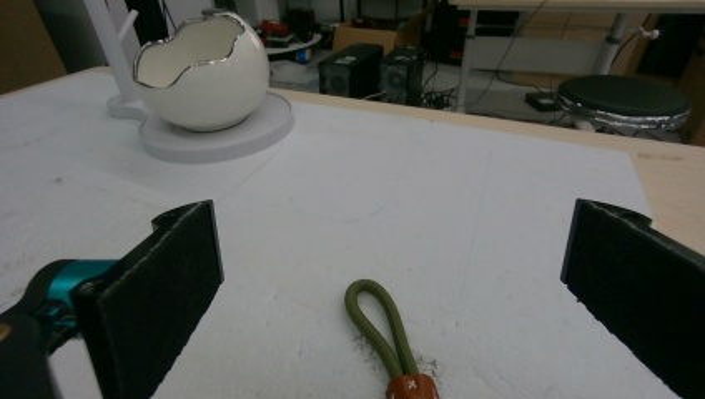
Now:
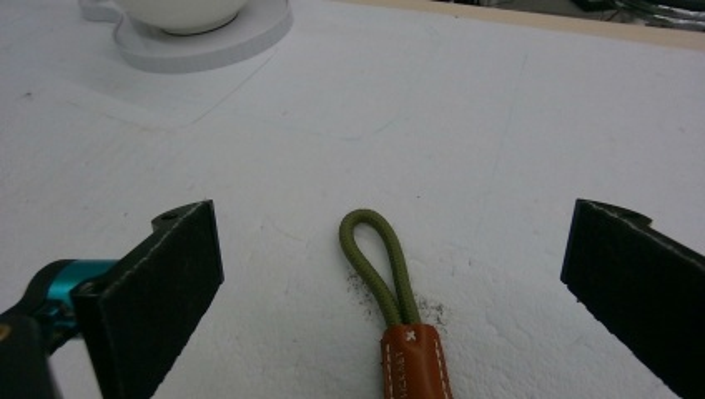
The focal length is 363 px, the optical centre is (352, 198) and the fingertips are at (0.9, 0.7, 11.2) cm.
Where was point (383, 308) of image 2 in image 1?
[386, 363]
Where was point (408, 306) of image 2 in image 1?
[407, 360]
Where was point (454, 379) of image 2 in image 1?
out of view
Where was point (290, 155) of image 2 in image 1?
[297, 234]
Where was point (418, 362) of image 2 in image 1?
out of view
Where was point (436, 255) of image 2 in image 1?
[428, 318]
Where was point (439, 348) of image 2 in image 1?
[437, 395]
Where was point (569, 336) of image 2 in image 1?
[544, 384]
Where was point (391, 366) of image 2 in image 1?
out of view
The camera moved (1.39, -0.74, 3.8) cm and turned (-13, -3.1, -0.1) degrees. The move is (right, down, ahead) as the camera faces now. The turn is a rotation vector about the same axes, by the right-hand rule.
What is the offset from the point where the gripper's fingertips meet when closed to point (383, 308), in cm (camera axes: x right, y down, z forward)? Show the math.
In image 1: (386, 363)
Lens distortion: small
Corrected for the turn = (386, 363) rotated by (13, 3.1, 0.1) degrees = (403, 272)
Parallax in y = 272 - 308 = -36 px
Pixels from centre = 272 - 198 = 74 px
Depth = (focal length * move down - pixels from centre * move ahead) / parallax = (363 * (-0.74) - 74 * 3.8) / (-36) = (-268.62 - 281.2) / (-36) = -549.82 / (-36) = 15.3 cm
Right of the camera = (x - centre x) * depth / focal length = (383 - 352) * 15.3 / 363 = 1.3 cm
Down from the camera = (y - centre y) * depth / focal length = (308 - 198) * 15.3 / 363 = 4.6 cm
Offset = (right, down, depth) - fingertips = (1.3, 4.6, 15.3) - (0.9, 0.7, 11.2) = (0.4, 3.9, 4.1) cm
Between the fingers? no
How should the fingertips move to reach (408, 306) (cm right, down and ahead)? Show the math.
In image 1: (407, 360)
Lens distortion: small
Corrected for the turn = (407, 360) rotated by (13, 3.1, 0.1) degrees = (423, 270)
Parallax in y = 270 - 306 = -36 px
Pixels from centre = 270 - 198 = 72 px
Depth = (focal length * move down - pixels from centre * move ahead) / parallax = (363 * (-0.74) - 72 * 3.8) / (-36) = (-268.62 - 273.6) / (-36) = -542.22 / (-36) = 15.1 cm
Right of the camera = (x - centre x) * depth / focal length = (408 - 352) * 15.1 / 363 = 2.3 cm
Down from the camera = (y - centre y) * depth / focal length = (306 - 198) * 15.1 / 363 = 4.5 cm
Offset = (right, down, depth) - fingertips = (2.3, 4.5, 15.1) - (0.9, 0.7, 11.2) = (1.4, 3.8, 3.9) cm
Between the fingers? no
